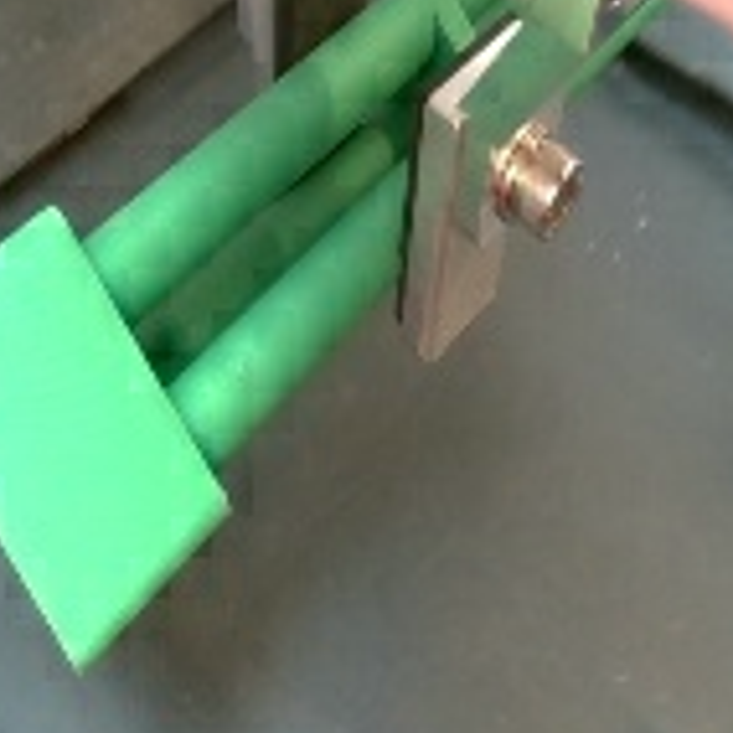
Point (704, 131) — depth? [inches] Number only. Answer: 10.0
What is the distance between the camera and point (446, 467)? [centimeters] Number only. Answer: 19.3
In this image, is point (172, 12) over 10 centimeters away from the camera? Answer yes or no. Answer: yes
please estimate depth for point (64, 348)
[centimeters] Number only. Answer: 10.9
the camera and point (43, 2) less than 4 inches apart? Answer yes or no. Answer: no
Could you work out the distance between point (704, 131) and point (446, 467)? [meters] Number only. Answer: 0.125
